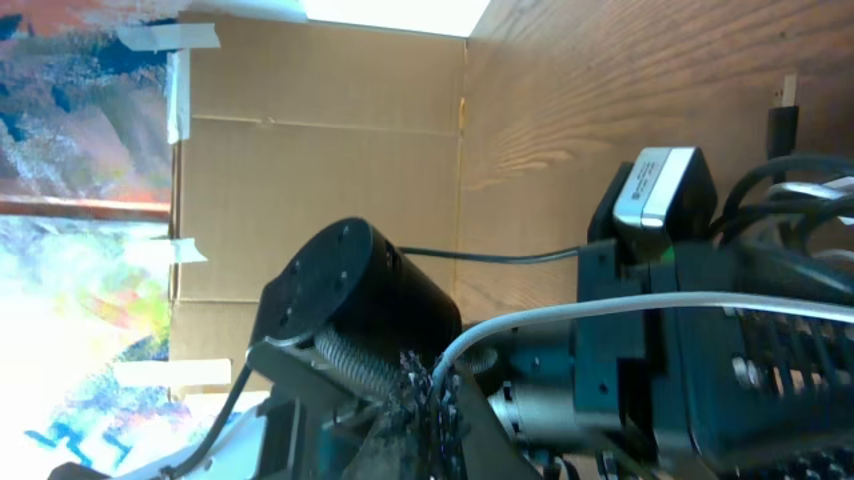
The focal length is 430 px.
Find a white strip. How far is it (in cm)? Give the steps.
Location: (176, 35)
Edges: (119, 39), (215, 34)
Size in the image = sqrt((215 - 119)^2 + (39 - 34)^2) = 96 px
Physical size: about 18.4 cm
Distance from the camera = focal length * physical size / size in the image = 430 * 18.4 / 96 = 82.4 cm
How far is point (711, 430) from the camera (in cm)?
10.6
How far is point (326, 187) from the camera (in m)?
0.92
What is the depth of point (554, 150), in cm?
50.8
